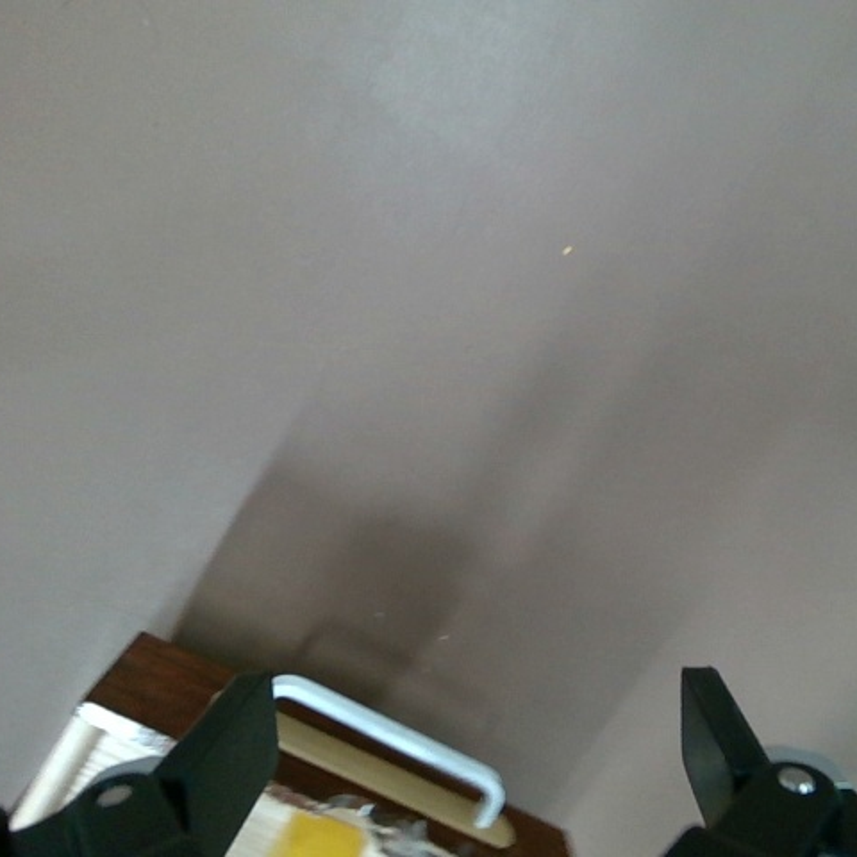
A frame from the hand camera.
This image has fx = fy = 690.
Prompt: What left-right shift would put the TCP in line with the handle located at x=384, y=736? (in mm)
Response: 71 left

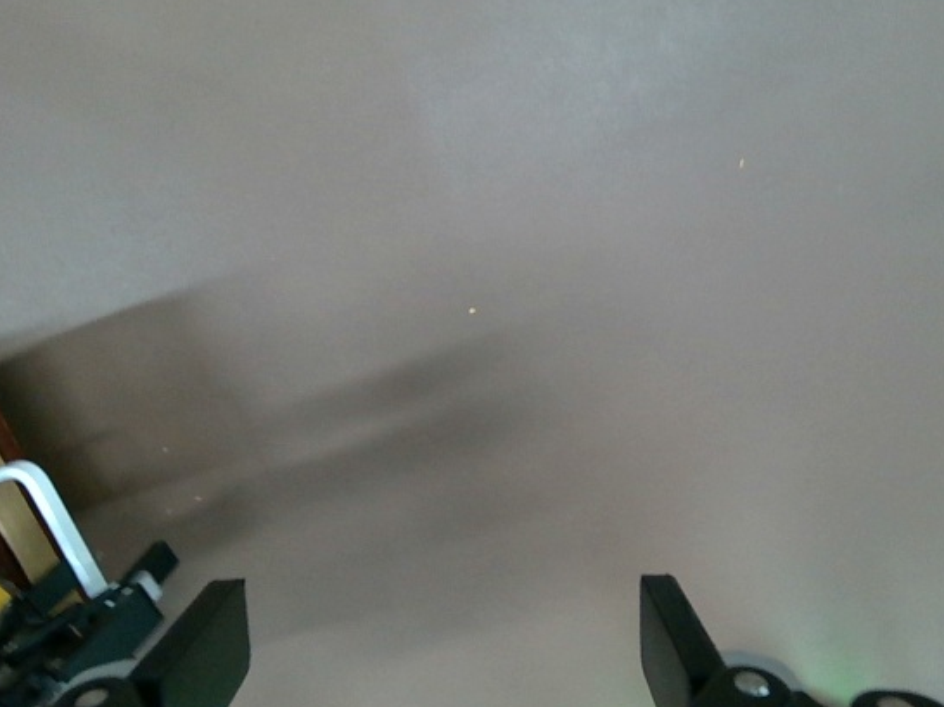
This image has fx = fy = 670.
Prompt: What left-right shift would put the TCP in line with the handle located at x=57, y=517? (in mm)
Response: 283 left

